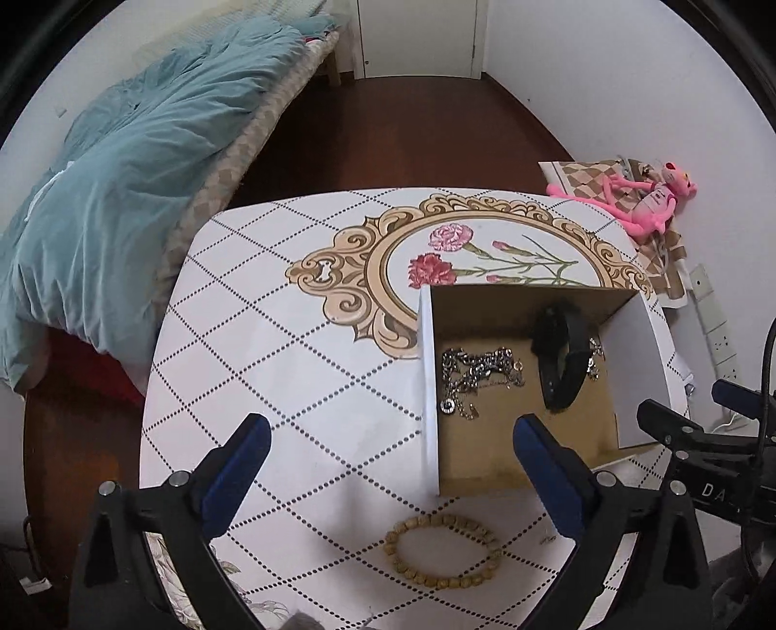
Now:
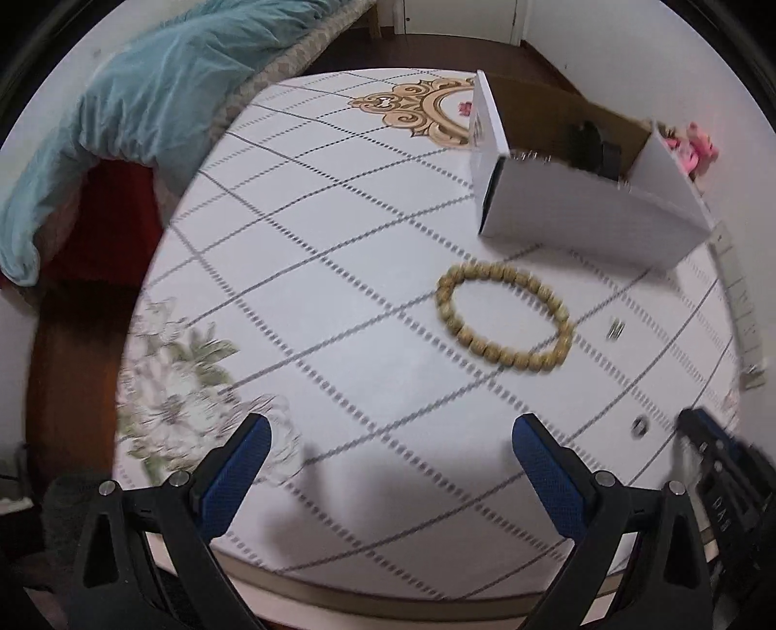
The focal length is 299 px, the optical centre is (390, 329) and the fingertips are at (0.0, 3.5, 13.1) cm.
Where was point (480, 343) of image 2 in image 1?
[422, 576]
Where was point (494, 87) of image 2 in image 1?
[437, 300]
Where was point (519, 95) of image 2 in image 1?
[468, 302]
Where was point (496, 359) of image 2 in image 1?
[435, 584]
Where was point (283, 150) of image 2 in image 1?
[226, 357]
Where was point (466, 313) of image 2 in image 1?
[410, 555]
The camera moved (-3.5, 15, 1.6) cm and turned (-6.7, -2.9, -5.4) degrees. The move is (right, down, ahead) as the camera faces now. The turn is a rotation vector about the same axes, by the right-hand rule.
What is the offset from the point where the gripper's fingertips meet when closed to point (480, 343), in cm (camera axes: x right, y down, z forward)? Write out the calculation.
Same point in image 1: (422, 576)
Lens distortion: too large to triangulate
Depth ≈ 15.8 cm
Right of the camera ≈ 5.0 cm
Down from the camera ≈ 0.8 cm
From the fingertips = (right, down, depth) - fingertips = (5.0, 0.8, 15.8) - (0.0, 3.5, 13.1) = (5.0, -2.7, 2.7) cm
Would closing now pinch that exact spot? no
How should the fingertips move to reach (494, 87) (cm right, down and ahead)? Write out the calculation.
Same point in image 1: (437, 300)
Lens distortion: too large to triangulate
Depth ≈ 16.4 cm
Right of the camera ≈ 8.1 cm
Down from the camera ≈ -18.8 cm
From the fingertips = (right, down, depth) - fingertips = (8.1, -18.8, 16.4) - (0.0, 3.5, 13.1) = (8.1, -22.3, 3.3) cm
Would closing now pinch that exact spot? no
